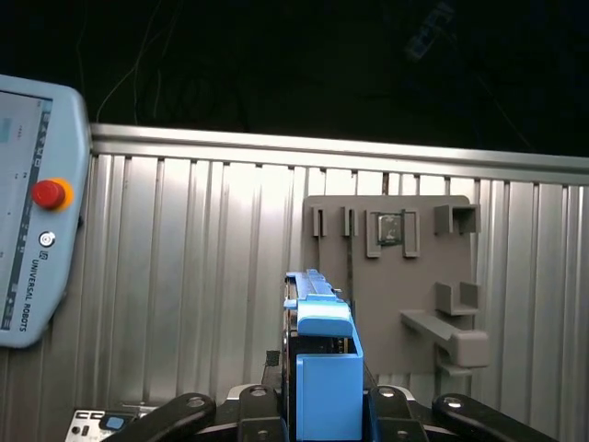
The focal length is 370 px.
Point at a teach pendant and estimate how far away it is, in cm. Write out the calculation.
Location: (36, 213)
Edges: (45, 83), (45, 329)
Span in pixels = 329 − 83 = 246 px
Real span ≈ 27.6 cm
Depth = focal length × real span ÷ span in pixels = 370 × 27.6 ÷ 246 = 41.5 cm
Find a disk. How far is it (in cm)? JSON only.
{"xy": [325, 354], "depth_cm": 10.9}
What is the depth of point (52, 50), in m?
1.26
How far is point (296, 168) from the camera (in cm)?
45.2
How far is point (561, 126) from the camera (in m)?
1.36
